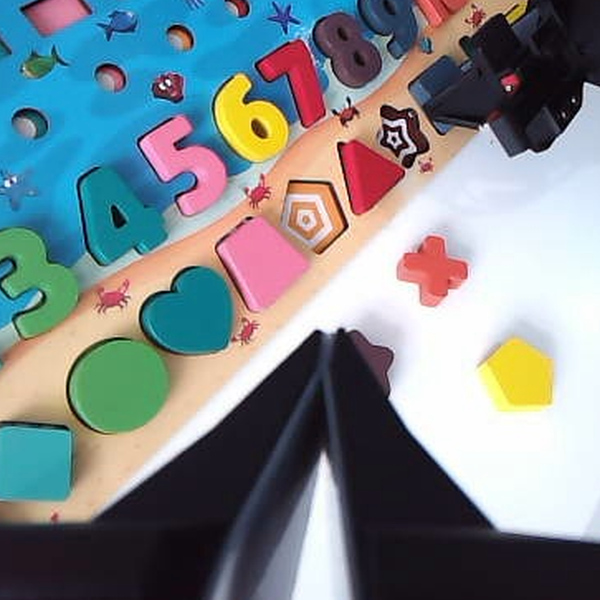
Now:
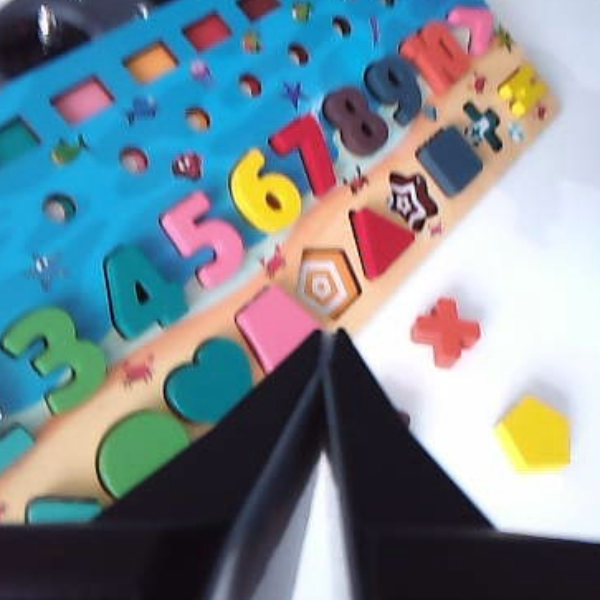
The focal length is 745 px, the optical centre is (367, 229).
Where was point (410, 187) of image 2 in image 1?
[401, 122]
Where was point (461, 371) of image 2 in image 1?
[447, 309]
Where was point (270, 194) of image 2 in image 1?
[256, 121]
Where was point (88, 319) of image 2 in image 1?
[60, 241]
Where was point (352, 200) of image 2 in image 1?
[342, 132]
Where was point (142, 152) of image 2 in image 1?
[120, 70]
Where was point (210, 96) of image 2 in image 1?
[194, 14]
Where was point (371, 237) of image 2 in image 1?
[359, 171]
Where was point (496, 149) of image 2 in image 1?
hidden
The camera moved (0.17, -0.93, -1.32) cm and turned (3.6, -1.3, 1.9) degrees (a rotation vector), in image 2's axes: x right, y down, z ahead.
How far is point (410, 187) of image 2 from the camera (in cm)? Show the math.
Same point in image 1: (401, 122)
Lens distortion: small
Corrected for the turn = (401, 122) rotated by (-3.6, 1.3, -1.9) degrees = (415, 168)
Parallax in y = 168 - 187 = -19 px
Pixels from centre = 168 - 229 = -61 px
Depth = (focal length * move down - pixels from centre * move ahead) / parallax = (745 * (-0.93) - (-61) * (-1.32)) / (-19) = (-692.85 - 80.52) / (-19) = -773.37 / (-19) = 40.7 cm
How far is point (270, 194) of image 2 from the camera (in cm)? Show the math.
Same point in image 1: (256, 121)
Lens distortion: small
Corrected for the turn = (256, 121) rotated by (-3.6, 1.3, -1.9) degrees = (271, 172)
Parallax in y = 172 - 194 = -22 px
Pixels from centre = 172 - 229 = -57 px
Depth = (focal length * move down - pixels from centre * move ahead) / parallax = (745 * (-0.93) - (-57) * (-1.32)) / (-22) = (-692.85 - 75.24) / (-22) = -768.09 / (-22) = 34.9 cm
